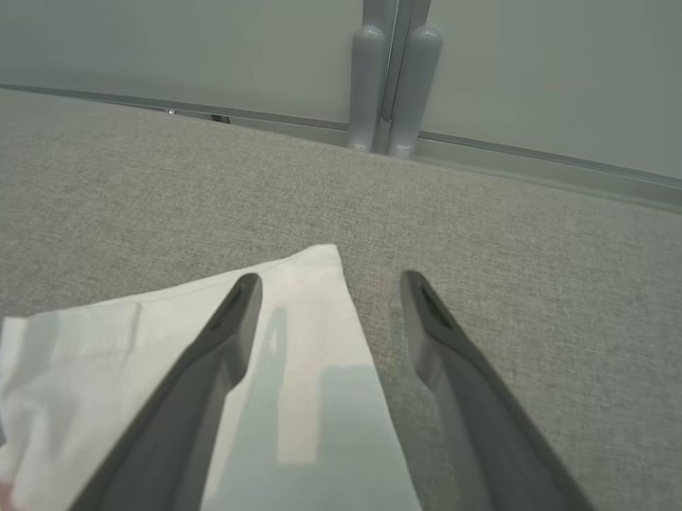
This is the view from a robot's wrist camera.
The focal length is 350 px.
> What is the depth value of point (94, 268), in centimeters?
about 13.9 centimetres
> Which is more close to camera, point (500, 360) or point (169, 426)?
point (169, 426)
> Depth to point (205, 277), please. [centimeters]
about 14.1 centimetres
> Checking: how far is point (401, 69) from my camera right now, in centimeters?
about 38.7 centimetres
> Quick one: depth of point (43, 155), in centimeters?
about 16.7 centimetres
